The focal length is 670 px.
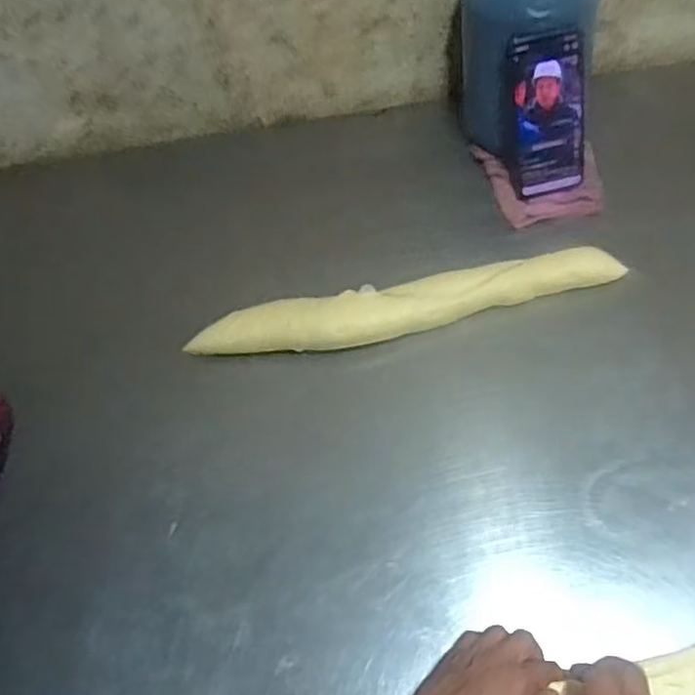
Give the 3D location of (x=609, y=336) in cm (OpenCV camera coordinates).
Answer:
(29.3, -1.0, 72.5)

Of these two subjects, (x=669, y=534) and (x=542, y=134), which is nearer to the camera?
(x=669, y=534)

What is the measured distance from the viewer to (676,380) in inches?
26.23

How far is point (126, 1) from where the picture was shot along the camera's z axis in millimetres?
833

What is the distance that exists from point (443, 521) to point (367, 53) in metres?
0.579

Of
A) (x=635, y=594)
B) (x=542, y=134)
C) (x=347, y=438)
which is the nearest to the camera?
(x=635, y=594)

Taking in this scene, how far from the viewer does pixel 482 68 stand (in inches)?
31.73

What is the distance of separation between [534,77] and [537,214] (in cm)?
14.4

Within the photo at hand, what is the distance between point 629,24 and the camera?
899mm

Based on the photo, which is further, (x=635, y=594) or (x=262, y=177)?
(x=262, y=177)

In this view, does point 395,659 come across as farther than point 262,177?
No

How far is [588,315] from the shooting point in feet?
2.456

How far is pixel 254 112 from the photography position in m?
0.957

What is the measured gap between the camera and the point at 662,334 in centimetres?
71.9

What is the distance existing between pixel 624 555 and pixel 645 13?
689mm

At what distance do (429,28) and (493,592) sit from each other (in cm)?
66.6

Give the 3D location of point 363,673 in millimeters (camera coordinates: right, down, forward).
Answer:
(14, 292, 562)

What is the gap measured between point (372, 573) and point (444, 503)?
0.098 meters

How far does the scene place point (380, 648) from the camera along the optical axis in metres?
0.573

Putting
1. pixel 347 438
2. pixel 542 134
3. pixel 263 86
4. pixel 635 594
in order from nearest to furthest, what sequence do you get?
pixel 635 594
pixel 347 438
pixel 542 134
pixel 263 86

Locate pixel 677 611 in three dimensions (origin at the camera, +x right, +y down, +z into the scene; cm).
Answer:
(30.2, 24.0, 54.2)

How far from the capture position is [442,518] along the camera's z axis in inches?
24.80

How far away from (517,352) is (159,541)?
16.38 inches
